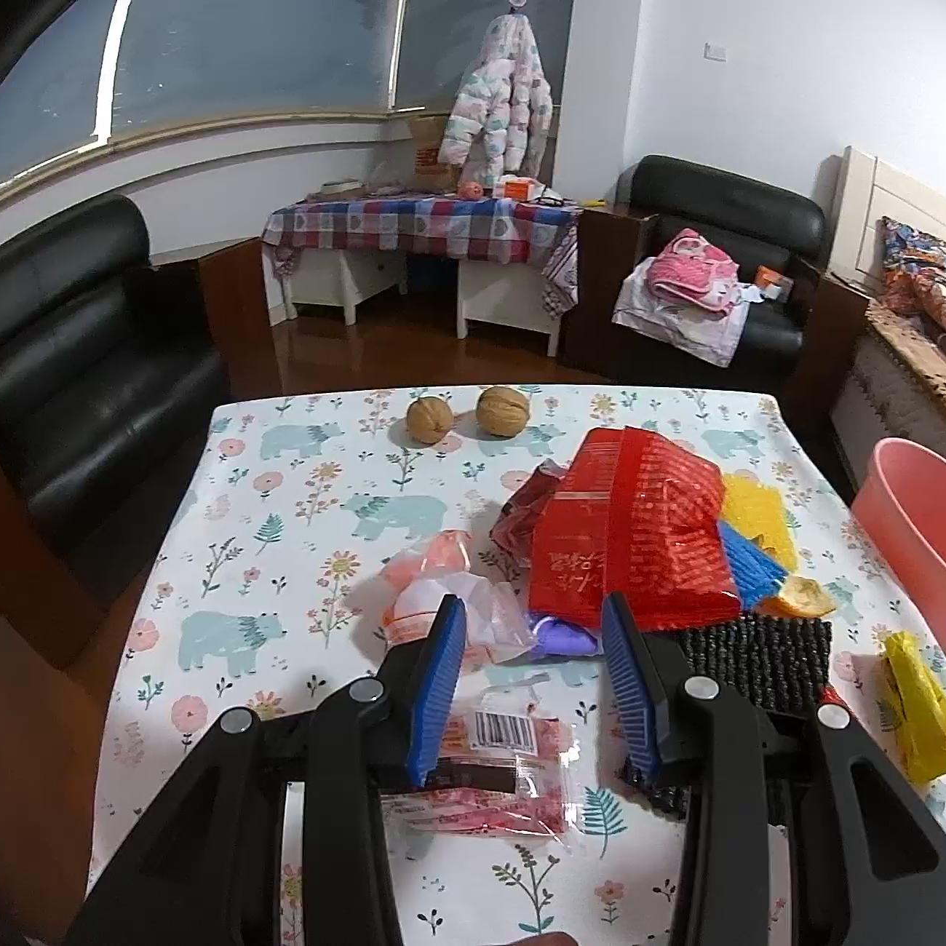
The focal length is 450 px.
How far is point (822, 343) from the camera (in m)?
1.092
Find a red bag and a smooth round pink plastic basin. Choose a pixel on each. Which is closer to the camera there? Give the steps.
Red bag: pixel (632, 517), depth ~ 18.1 cm
Smooth round pink plastic basin: pixel (923, 510), depth ~ 36.3 cm
Compare the depths: 18.1 < 36.3
Closer: red bag
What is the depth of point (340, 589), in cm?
21.9
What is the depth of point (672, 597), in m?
0.177
